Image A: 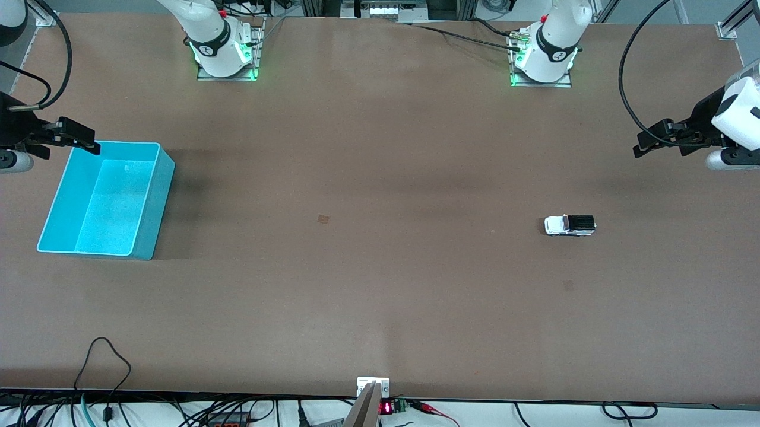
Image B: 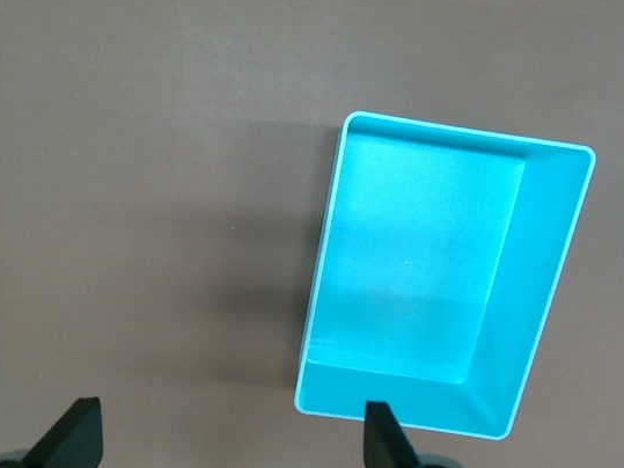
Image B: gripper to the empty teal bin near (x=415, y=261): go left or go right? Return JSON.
{"result": "right"}
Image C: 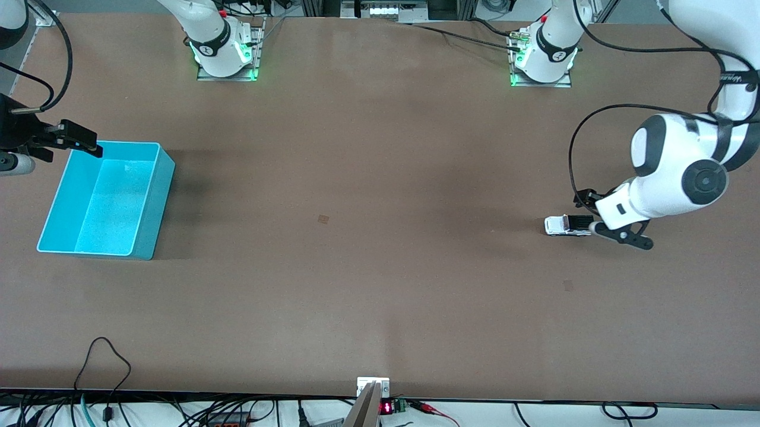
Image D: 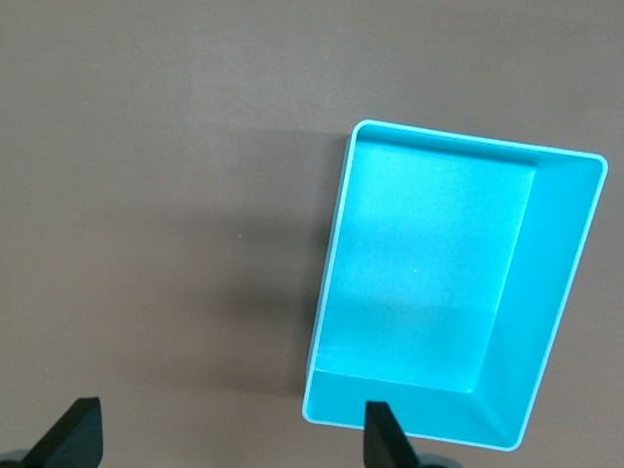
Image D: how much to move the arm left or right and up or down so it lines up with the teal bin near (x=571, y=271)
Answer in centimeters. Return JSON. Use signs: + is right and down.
{"right_cm": 31.0, "down_cm": -0.7}
